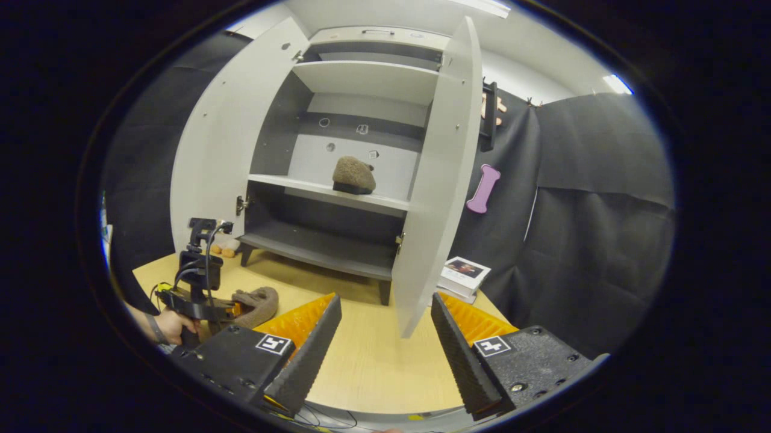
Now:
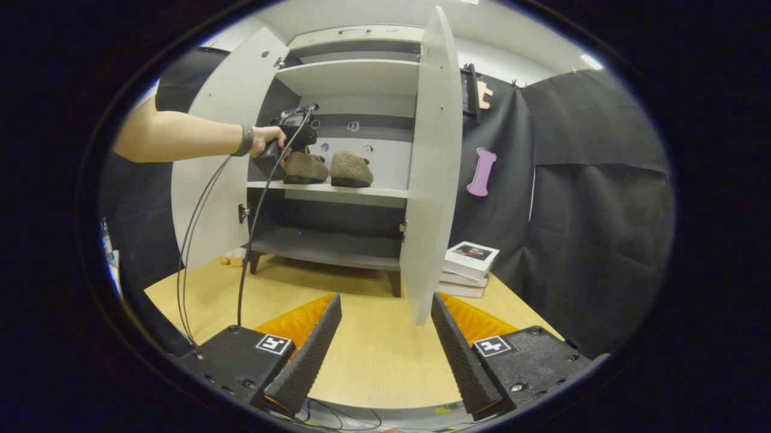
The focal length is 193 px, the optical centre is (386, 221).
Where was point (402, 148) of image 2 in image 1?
[408, 157]
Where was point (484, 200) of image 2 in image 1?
[482, 217]
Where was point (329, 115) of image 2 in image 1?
[339, 115]
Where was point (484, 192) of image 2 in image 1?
[483, 209]
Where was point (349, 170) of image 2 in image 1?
[353, 177]
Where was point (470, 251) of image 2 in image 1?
[462, 267]
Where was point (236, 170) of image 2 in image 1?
[239, 161]
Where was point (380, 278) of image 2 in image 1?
[370, 284]
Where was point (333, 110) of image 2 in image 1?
[345, 111]
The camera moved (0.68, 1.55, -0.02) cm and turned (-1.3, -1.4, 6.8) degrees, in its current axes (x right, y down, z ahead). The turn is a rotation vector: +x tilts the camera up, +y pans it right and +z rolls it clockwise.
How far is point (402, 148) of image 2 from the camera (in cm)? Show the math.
In image 1: (408, 157)
Lens distortion: too large to triangulate
Depth by eye ≈ 68.1 cm
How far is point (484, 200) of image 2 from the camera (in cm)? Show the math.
In image 1: (482, 217)
Lens distortion: too large to triangulate
Depth by eye ≈ 94.8 cm
